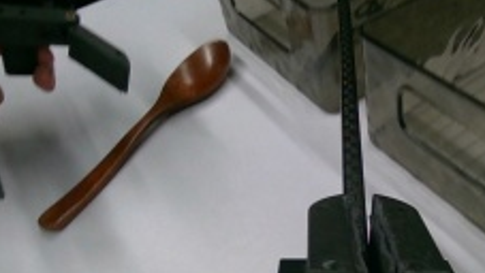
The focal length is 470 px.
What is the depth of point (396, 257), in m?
0.077
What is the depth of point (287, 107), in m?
0.321
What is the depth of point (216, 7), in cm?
42.6
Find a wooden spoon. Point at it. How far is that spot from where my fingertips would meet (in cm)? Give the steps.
Where the fingertips would meet: pixel (348, 225), depth ≈ 11.2 cm
Wooden spoon: pixel (197, 77), depth ≈ 33.6 cm
Forward = object depth - fingertip depth = 33.6 - 11.2 = 22.4 cm
Right of the fingertips ≈ -9.1 cm
Down from the fingertips ≈ -9.4 cm
Straight-line distance = √(forward² + right² + down²) = √(22.4² + (-9.1)² + (-9.4)²) = 25.9 cm
